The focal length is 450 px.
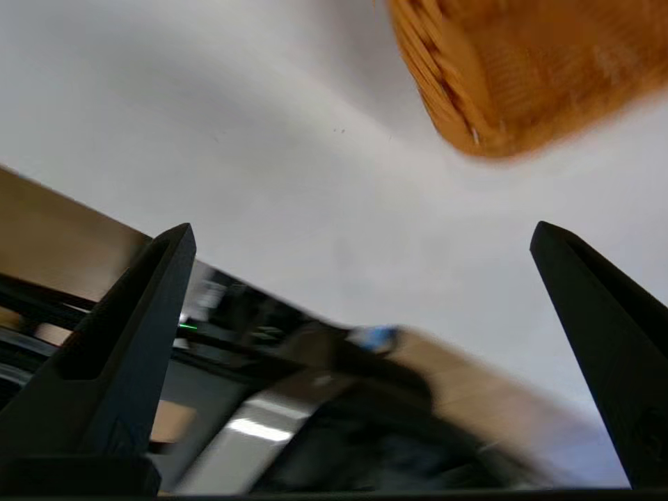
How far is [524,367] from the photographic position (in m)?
0.371

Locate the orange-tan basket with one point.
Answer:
(512, 69)

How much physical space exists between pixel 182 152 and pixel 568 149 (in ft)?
0.755

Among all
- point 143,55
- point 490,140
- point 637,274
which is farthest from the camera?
point 637,274

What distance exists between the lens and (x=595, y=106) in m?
0.174

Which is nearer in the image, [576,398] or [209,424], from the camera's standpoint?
[209,424]

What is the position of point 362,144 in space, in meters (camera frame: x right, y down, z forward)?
(0.016, -0.060, 0.257)

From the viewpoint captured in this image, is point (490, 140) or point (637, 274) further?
point (637, 274)

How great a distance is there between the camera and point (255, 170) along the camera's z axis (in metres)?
0.255

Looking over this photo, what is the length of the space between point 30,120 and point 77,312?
13.6 cm

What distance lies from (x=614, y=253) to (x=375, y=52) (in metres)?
0.226

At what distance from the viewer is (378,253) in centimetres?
29.4

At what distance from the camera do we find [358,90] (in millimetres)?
242

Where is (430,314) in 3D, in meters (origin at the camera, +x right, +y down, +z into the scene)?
(0.070, 0.046, 0.327)

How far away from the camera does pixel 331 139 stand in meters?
0.253

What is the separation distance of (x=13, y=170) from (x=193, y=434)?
239mm

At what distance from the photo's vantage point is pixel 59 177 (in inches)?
9.51

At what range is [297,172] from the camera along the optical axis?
0.259 m
